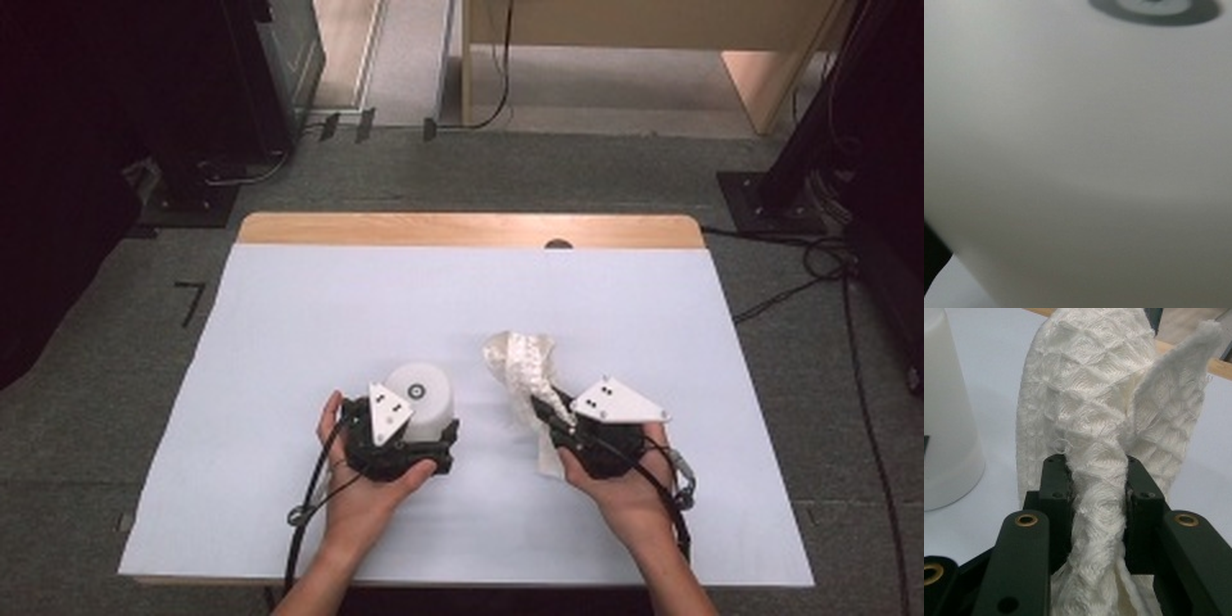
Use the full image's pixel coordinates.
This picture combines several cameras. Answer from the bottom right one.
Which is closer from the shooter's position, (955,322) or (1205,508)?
(1205,508)

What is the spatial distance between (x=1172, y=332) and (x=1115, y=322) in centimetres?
233.5

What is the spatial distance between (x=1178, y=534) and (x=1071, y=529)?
31mm

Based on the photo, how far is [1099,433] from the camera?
92mm

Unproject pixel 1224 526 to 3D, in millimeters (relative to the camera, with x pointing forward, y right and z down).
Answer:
(206, 107, 47)

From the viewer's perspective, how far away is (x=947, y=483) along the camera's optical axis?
0.195 metres

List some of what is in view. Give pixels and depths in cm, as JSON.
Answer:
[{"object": "cloth", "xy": [1097, 424], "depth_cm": 9.4}]

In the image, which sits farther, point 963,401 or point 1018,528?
point 963,401

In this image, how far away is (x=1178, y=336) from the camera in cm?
209.5

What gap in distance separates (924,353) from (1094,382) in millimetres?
99

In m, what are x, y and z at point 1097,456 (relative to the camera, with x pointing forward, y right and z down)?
(0.090, 0.006, -0.002)

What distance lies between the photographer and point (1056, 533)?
0.259 feet

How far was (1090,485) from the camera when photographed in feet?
0.285

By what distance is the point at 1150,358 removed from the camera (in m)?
0.114

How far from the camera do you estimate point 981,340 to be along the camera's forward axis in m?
0.407

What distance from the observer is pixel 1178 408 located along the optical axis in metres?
0.119

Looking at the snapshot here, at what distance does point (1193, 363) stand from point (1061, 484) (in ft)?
0.215

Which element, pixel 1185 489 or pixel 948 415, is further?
pixel 1185 489
